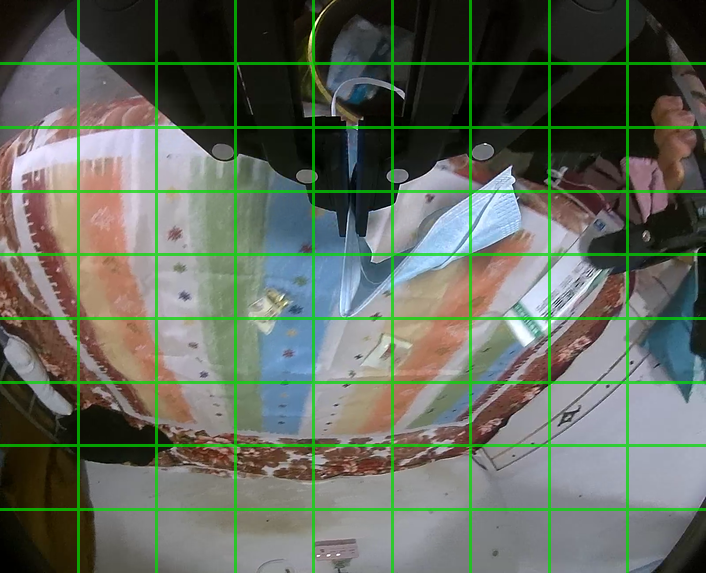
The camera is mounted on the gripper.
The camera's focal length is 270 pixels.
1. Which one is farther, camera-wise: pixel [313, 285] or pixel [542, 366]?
pixel [542, 366]
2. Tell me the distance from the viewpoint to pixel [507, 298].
49.9 centimeters
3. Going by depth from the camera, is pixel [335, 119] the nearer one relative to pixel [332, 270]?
yes
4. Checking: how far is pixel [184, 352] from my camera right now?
46.1 centimeters
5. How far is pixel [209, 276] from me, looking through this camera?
36.2 centimeters
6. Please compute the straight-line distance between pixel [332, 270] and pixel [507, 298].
36.7 centimeters
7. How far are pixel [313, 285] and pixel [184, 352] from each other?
31.7 centimeters
